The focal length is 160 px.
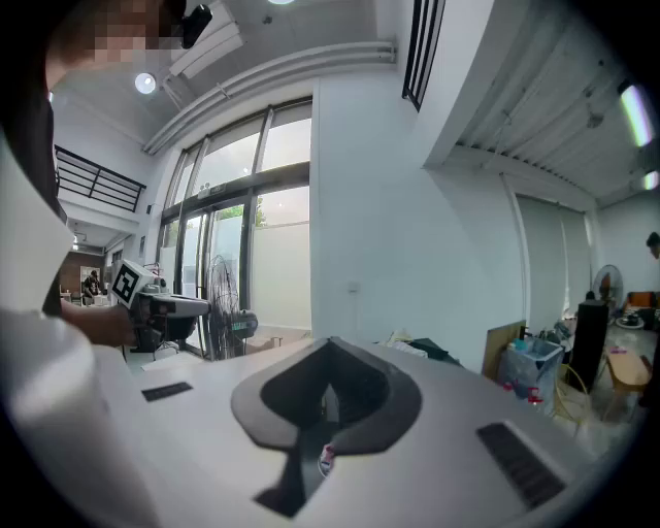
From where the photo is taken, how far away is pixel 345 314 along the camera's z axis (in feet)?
4.291

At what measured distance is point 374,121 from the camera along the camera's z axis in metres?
1.448

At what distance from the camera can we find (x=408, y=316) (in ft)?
3.962

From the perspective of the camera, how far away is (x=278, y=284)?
1818 millimetres

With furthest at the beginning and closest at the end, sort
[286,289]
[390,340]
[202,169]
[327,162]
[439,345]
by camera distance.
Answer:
[202,169], [286,289], [327,162], [439,345], [390,340]

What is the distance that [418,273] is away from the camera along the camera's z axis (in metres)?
1.232

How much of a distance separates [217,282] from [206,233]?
83.5 centimetres

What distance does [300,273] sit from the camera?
1.771m

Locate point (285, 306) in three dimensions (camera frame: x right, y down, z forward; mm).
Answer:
(-518, 537, 1777)

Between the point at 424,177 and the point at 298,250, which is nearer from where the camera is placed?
the point at 424,177

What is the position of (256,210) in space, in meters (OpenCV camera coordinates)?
(-1.011, -0.713, 2.002)

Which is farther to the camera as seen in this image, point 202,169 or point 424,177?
point 202,169

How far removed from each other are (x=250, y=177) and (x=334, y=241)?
1.665 metres

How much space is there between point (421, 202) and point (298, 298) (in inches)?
64.27

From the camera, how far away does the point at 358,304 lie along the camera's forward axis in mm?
1297

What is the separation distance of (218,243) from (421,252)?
103.04 inches

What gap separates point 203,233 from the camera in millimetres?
2103
